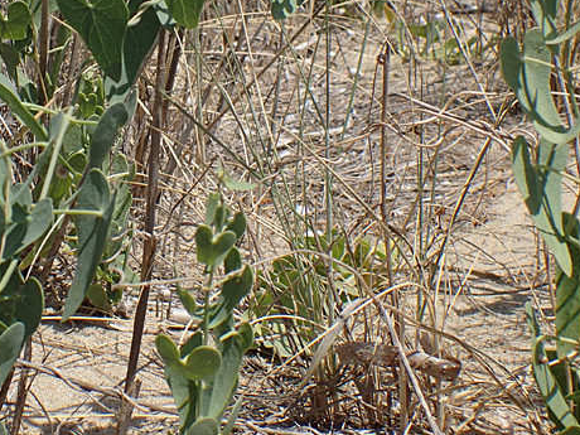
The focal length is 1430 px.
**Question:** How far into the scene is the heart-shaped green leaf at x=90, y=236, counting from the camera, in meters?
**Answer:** The heart-shaped green leaf at x=90, y=236 sits about 0.695m away.

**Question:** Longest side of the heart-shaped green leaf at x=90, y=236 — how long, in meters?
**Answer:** 0.072m end to end.

